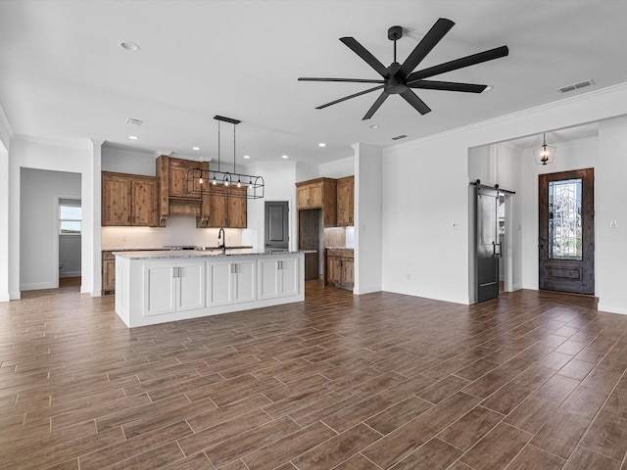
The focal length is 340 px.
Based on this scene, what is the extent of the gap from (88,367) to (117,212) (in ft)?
16.1

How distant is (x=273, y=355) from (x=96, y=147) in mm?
5916

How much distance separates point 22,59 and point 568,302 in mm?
8529

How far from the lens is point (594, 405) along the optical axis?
245 centimetres

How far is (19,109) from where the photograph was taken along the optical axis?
5.06 meters

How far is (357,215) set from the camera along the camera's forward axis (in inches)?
274

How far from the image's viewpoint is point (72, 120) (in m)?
5.54

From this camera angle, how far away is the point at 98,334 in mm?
4160

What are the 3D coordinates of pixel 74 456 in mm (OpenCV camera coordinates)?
(-1320, 1228, 1892)

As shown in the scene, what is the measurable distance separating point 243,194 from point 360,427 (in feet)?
24.7

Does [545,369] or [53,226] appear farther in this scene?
[53,226]

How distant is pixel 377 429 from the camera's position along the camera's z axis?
216cm

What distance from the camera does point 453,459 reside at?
1.87m

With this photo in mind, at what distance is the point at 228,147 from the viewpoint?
730 cm

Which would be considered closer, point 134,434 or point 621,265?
point 134,434

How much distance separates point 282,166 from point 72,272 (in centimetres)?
668

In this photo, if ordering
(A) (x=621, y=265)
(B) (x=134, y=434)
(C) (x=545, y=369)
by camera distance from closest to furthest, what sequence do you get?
(B) (x=134, y=434), (C) (x=545, y=369), (A) (x=621, y=265)

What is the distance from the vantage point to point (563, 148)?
698 centimetres

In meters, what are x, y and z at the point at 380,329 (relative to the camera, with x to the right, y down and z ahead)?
(0.86, 1.21, 4.36)

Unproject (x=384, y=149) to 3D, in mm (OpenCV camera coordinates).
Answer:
(1514, -1827, 7285)

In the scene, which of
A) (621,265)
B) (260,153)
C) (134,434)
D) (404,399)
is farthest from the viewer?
(260,153)

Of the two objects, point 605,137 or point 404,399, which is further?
point 605,137

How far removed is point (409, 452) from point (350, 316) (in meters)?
3.13
